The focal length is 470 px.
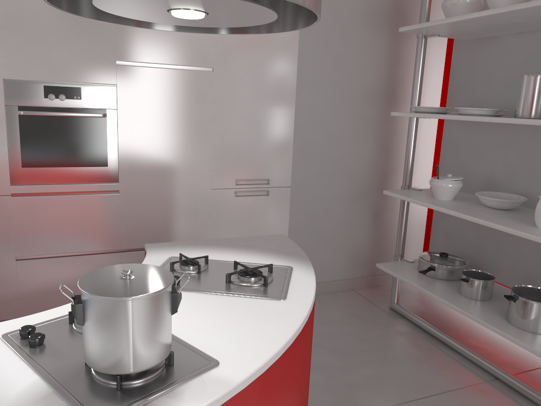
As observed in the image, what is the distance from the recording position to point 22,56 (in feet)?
8.52

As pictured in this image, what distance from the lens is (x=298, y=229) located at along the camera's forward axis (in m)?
3.52

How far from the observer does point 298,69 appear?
3256 mm

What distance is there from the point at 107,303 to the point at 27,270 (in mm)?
2294

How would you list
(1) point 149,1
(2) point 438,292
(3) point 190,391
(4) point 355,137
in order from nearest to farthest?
(3) point 190,391 < (1) point 149,1 < (2) point 438,292 < (4) point 355,137

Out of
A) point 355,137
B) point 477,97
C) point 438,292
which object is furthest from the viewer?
point 355,137

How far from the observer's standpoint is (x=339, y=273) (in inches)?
148

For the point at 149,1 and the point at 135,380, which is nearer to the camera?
the point at 135,380

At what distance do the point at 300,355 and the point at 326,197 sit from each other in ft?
7.75

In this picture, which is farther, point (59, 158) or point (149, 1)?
point (59, 158)

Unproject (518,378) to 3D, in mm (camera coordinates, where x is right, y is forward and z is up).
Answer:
(1334, 2520, -945)

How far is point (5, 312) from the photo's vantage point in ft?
9.31

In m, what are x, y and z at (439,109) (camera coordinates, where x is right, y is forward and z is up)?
(1.01, 2.79, 0.56)

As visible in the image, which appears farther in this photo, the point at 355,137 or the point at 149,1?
the point at 355,137

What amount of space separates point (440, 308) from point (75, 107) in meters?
2.89

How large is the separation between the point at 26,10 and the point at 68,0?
5.54ft

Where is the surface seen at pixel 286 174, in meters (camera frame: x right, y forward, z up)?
(0.12, 3.39, 0.21)

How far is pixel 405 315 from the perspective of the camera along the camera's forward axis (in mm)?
3308

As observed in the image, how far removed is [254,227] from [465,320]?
1.64 m

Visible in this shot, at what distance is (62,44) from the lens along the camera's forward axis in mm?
2662

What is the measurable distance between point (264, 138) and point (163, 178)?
29.5 inches

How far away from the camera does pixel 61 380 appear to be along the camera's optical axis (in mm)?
942

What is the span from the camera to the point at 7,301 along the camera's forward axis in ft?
9.28
